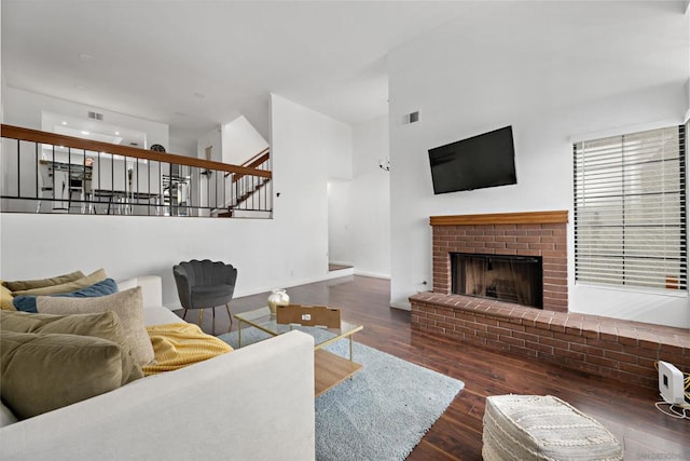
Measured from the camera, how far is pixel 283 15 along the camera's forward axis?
3.33m

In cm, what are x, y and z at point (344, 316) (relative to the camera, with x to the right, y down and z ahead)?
(-1, 107, 353)

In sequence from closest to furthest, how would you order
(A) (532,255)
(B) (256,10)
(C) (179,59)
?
1. (A) (532,255)
2. (B) (256,10)
3. (C) (179,59)

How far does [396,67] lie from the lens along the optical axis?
3.93 meters

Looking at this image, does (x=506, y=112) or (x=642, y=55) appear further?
(x=506, y=112)

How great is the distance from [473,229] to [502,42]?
1.99m

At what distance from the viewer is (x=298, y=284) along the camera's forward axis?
17.8 ft

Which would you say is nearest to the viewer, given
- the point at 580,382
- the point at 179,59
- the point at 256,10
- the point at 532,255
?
the point at 580,382

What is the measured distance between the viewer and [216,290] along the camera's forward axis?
309cm

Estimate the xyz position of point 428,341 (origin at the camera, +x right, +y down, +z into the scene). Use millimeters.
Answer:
(811, 1078, 2762)

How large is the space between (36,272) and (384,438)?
380cm

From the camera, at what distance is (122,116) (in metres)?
6.16

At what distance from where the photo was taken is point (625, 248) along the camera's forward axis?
242 cm

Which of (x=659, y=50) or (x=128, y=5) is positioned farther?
(x=128, y=5)

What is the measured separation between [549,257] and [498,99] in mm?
1717

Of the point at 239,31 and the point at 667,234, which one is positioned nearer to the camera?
the point at 667,234

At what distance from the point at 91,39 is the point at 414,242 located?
16.4ft

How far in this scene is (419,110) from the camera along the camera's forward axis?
3676 mm

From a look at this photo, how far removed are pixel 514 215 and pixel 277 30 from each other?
3555 millimetres

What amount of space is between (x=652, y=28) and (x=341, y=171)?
16.2 feet

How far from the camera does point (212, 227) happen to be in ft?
14.0

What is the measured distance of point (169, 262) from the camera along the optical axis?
3852mm

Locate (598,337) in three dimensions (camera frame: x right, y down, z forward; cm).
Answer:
(189, 80, 212)
